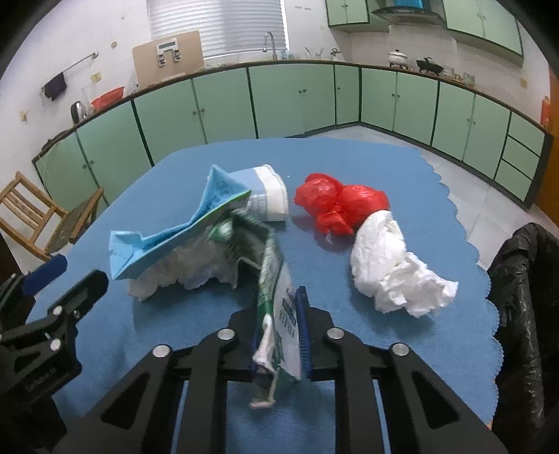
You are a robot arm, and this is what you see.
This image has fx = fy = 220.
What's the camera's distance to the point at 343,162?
30.2 centimeters
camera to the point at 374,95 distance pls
179.9 centimeters
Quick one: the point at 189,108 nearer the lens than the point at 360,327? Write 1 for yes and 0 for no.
0
